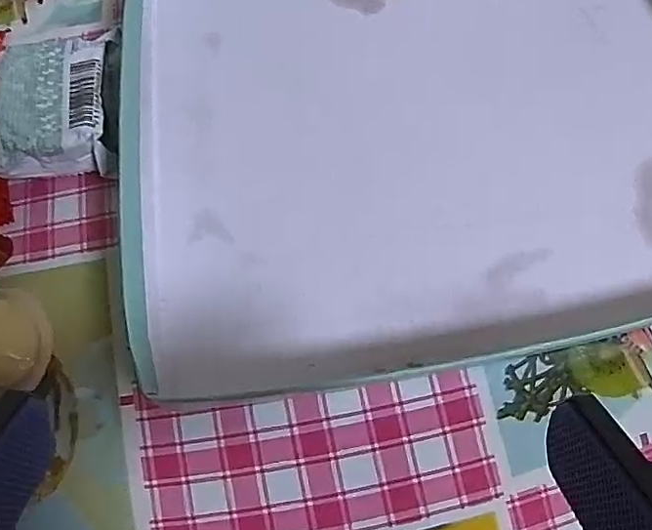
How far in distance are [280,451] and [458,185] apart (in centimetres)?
12.3

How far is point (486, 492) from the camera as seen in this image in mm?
196

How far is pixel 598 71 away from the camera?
0.261 meters

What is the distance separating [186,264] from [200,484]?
82 mm

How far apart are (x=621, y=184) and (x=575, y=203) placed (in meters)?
0.027

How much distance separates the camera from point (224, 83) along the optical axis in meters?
0.252

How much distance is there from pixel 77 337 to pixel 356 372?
4.15 inches

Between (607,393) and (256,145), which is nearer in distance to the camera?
(607,393)

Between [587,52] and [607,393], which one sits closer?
[607,393]

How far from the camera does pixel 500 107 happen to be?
9.88 inches

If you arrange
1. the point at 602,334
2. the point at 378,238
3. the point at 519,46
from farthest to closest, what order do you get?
the point at 519,46 > the point at 378,238 > the point at 602,334

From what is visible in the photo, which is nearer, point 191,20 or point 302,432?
point 302,432

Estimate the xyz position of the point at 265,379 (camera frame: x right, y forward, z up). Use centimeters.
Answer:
(-2.1, 20.9, -4.0)

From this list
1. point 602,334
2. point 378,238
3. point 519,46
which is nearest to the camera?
point 602,334

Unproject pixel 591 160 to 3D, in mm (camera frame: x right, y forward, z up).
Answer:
(117, 243, 44)

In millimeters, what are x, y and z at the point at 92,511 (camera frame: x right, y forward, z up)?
(-81, 189, -89)

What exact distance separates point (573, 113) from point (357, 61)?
0.101 meters

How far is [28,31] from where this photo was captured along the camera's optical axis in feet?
0.875

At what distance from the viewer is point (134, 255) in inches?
7.90

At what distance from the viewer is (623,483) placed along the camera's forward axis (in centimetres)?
8.0

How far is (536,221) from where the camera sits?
23.2cm

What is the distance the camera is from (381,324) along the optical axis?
0.712 feet

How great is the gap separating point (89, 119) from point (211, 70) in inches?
2.46
